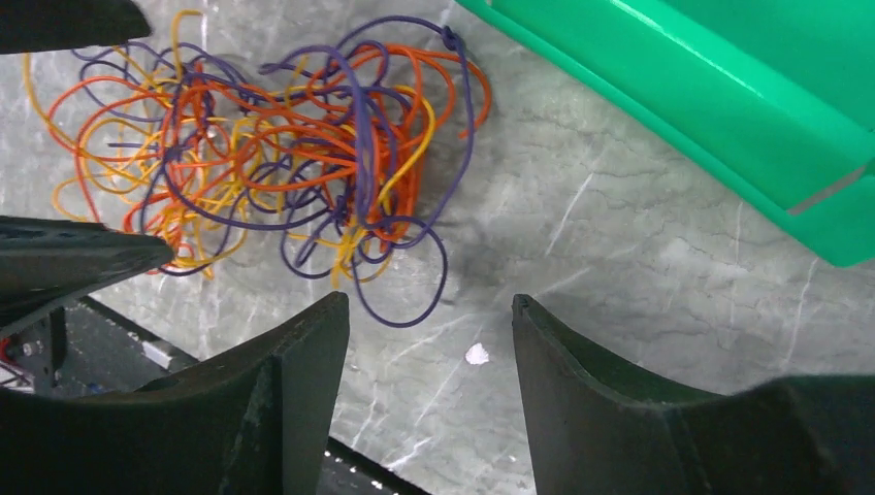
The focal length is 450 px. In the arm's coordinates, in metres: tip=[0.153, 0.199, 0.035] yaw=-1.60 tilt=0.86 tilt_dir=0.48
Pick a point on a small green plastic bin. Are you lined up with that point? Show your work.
Small green plastic bin: at (739, 74)
Going straight down, the gripper lands at: (466, 285)
Offset right in the picture ≈ 0.082 m
Offset up in the picture ≈ 0.060 m
Picture right, in the arm's axes = (cos(yaw), sin(yaw)) = (cos(-1.60), sin(-1.60)) = (-0.029, -1.000)
Picture up, in the arm's axes = (-sin(yaw), cos(yaw)) = (1.000, -0.029)
Move = offset right × picture right + offset up × picture up = 0.082 × (-0.029, -1.000) + 0.060 × (1.000, -0.029) = (0.058, -0.084) m
New position = tip + move = (0.153, 0.199) + (0.058, -0.084) = (0.211, 0.115) m
Length of the move = √(0.058² + (-0.084)²) = 0.102 m
Lined up (within 0.02 m)? 0.102 ≥ 0.02, so no
